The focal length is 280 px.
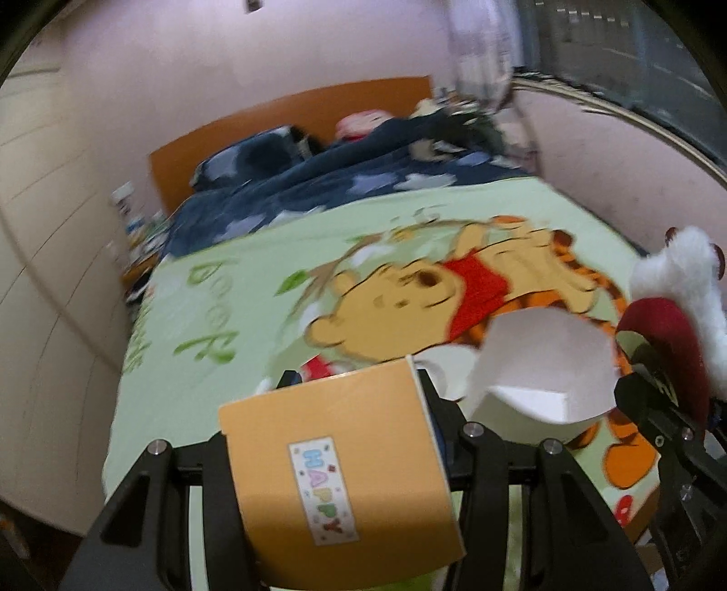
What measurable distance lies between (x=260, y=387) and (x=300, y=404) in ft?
1.533

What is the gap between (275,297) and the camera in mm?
682

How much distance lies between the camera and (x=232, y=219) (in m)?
1.089

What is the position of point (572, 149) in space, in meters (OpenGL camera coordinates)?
(1.187, 0.846, -1.007)

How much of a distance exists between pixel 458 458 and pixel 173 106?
196.8 centimetres

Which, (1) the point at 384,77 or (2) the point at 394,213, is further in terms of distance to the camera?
(1) the point at 384,77

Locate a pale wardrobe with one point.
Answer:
(41, 273)

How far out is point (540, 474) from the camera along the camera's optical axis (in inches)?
2.16

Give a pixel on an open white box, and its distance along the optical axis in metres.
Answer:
[541,373], 0.363 metres

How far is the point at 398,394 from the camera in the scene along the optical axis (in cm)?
7.4

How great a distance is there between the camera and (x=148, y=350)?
612 mm

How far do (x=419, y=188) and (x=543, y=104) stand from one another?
1088 mm

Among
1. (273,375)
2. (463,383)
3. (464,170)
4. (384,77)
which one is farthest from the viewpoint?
(384,77)

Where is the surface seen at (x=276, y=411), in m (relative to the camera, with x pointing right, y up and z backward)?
(-0.023, -0.031, -0.075)

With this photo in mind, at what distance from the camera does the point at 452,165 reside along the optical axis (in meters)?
1.145

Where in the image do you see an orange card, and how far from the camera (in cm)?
(336,473), 6.3 cm

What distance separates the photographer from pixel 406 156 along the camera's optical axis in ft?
4.289

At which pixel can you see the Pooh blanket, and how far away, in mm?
(218, 291), 743 mm

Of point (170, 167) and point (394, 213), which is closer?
point (394, 213)

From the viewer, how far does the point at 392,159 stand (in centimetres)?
125.8

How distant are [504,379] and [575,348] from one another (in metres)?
0.125
